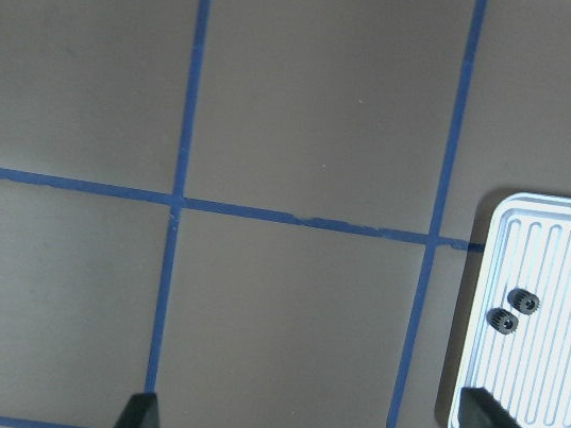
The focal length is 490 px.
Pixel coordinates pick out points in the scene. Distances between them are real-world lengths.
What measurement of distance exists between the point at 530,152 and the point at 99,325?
0.43 meters

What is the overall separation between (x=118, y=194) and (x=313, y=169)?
17.7cm

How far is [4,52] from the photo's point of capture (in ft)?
1.37

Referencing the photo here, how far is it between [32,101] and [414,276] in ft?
1.24

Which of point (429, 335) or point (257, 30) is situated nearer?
point (257, 30)

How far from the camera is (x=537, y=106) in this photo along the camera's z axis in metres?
0.45

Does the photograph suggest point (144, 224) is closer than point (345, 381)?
Yes

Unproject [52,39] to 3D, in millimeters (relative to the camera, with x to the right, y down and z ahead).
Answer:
(-199, -149, 418)

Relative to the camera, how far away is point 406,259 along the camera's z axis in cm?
46.8

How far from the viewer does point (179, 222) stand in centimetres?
44.9

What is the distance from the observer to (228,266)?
0.46 metres

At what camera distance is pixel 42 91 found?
0.42m

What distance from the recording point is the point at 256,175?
44.7 centimetres

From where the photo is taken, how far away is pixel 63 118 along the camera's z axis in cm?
42.8

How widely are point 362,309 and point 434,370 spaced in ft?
0.32

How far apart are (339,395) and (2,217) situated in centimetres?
35.8

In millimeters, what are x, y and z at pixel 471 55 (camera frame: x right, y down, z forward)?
(164, -139, 443)

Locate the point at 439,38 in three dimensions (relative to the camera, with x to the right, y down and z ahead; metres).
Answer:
(0.134, -0.153, 0.440)

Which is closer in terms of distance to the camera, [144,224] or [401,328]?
[144,224]

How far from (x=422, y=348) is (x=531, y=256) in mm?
134

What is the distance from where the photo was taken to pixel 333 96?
1.446 ft
